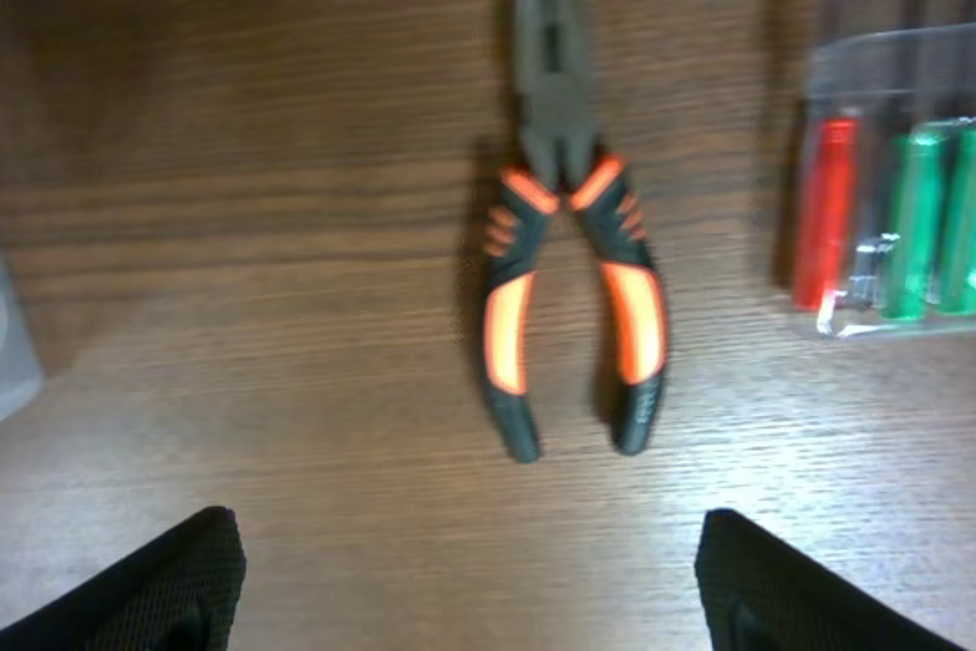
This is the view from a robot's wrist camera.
If the end effector should aim straight at the pliers, what in-plane move is needed?
right by 0.028m, then up by 0.042m
I'd like the distance from the camera to the pliers.
0.159m
